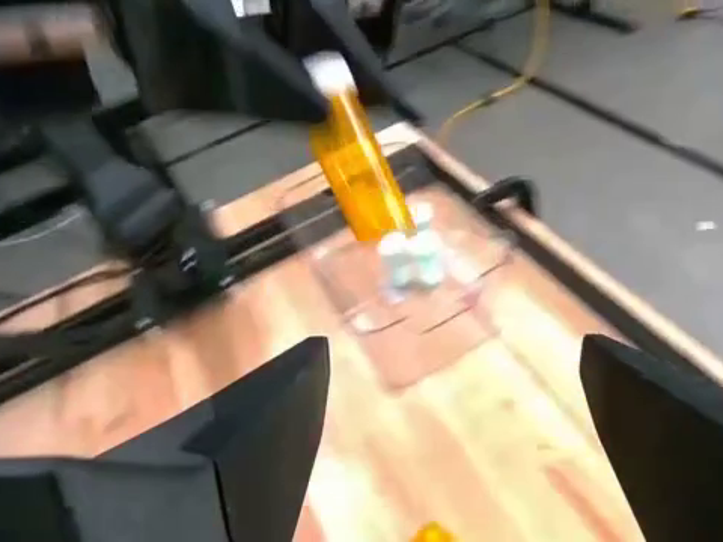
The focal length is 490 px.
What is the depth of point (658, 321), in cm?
46.0
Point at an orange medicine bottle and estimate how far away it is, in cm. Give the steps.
Location: (347, 149)
Edge pixels: (318, 162), (374, 138)
Apparent size = √((374 - 318)² + (162 - 138)²) = 61 px
Real size ≈ 2.5 cm
Depth = focal length · real size / apparent size = 490 · 2.5 / 61 = 20.1 cm
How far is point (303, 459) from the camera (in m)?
0.089
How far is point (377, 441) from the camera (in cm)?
43.9
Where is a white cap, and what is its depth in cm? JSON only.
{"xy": [339, 82], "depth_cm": 18.4}
